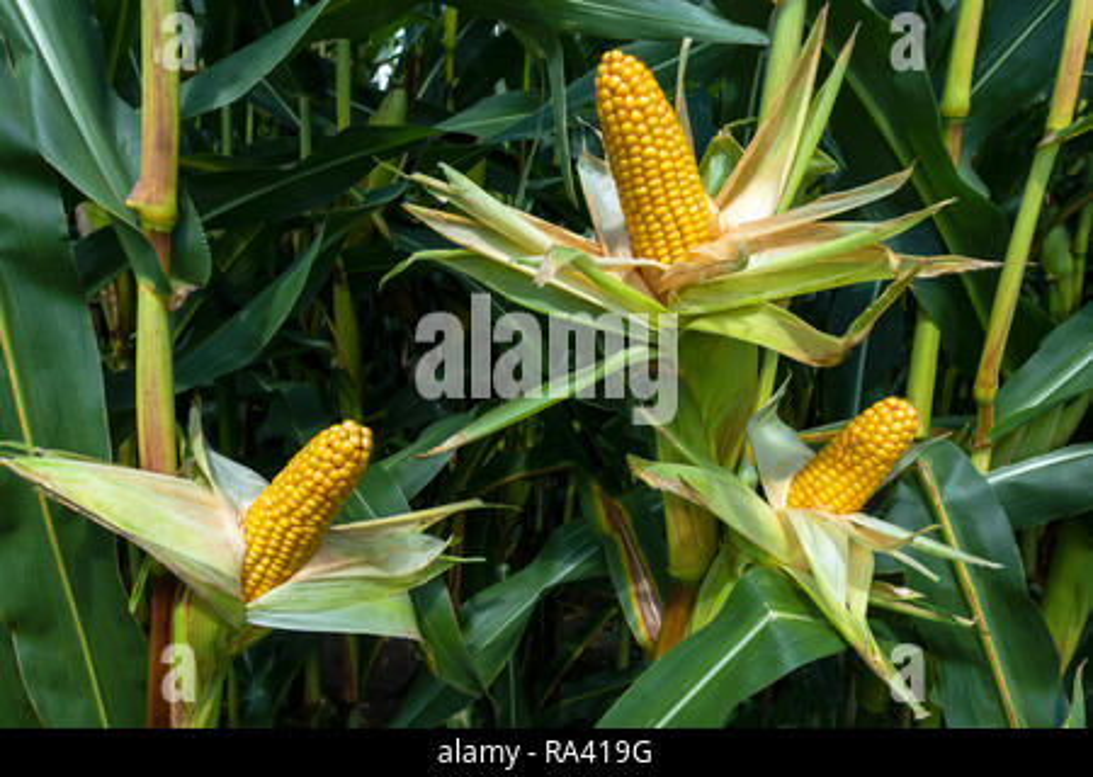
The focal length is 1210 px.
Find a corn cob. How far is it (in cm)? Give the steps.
Location: (649, 161)
Edges: (615, 49), (681, 261)
Apparent span = √((681 - 615)² + (261 - 49)²) = 222 px
Real span ≈ 12.1 cm
Distance = focal length × real span / apparent span = 1210 × 12.1 / 222 = 66.0 cm
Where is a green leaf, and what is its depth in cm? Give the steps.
Location: (982, 596)
Edges: (933, 445), (1016, 724)
Apparent span = √((1016 - 933)² + (724 - 445)²) = 291 px
Real span ≈ 18.1 cm
Distance = focal length × real span / apparent span = 1210 × 18.1 / 291 = 75.3 cm
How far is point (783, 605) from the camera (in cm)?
70.6
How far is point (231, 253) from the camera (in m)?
1.002
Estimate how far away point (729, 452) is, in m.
0.751
